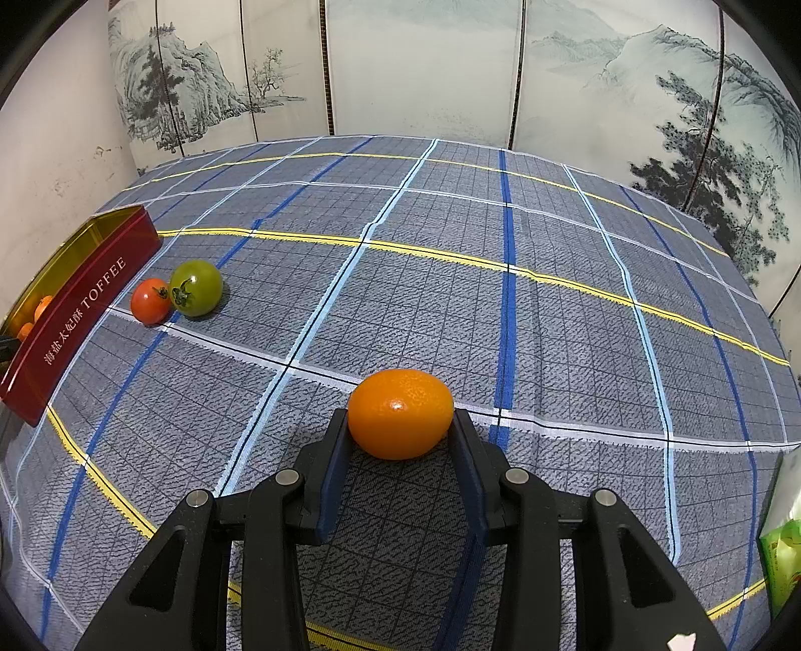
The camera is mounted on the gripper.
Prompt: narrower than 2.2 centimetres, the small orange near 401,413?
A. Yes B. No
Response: B. No

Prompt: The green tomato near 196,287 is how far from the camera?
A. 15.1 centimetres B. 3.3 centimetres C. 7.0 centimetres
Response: A. 15.1 centimetres

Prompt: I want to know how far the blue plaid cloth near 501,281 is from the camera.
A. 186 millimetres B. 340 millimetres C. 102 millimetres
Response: A. 186 millimetres

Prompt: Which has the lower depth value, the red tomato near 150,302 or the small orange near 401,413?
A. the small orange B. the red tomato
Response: A. the small orange

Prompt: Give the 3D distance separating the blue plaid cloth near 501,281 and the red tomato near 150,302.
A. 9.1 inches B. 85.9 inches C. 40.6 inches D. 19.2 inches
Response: A. 9.1 inches

